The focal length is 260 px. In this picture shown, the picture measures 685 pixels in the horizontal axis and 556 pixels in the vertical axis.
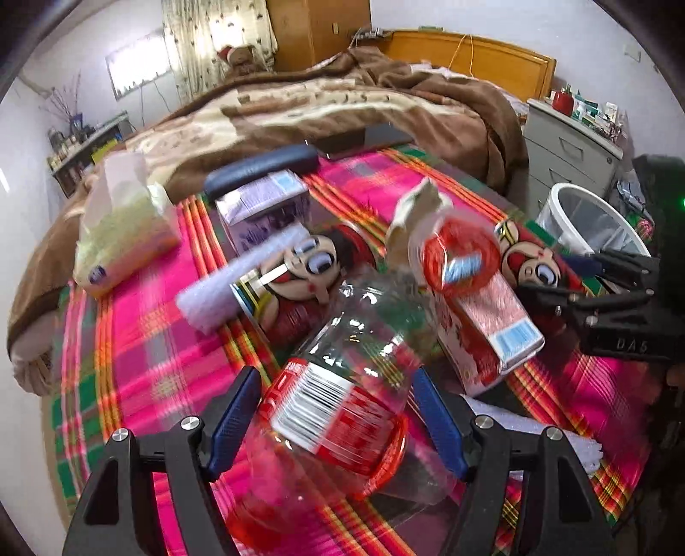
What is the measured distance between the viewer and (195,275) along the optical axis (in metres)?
0.215

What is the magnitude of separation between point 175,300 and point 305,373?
0.552 feet

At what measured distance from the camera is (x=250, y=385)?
0.097m

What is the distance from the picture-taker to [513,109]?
644 millimetres

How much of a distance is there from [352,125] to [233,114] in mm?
562

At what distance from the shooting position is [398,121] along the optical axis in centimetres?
55.1

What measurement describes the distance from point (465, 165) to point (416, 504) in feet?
2.606

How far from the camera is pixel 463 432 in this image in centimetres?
6.8

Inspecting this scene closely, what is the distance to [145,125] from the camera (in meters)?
1.425

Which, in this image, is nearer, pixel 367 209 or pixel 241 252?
pixel 241 252

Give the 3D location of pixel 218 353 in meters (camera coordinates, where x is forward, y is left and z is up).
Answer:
(0.170, 0.086, -0.038)

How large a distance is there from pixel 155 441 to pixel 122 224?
249 millimetres

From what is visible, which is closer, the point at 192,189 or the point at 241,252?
the point at 241,252

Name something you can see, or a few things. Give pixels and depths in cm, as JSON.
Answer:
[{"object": "carton", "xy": [484, 317], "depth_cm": 11.5}]

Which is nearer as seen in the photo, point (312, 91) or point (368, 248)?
point (368, 248)

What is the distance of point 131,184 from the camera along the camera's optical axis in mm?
195

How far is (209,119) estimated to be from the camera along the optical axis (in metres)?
0.752

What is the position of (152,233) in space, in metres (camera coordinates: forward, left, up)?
(0.214, 0.191, 0.068)
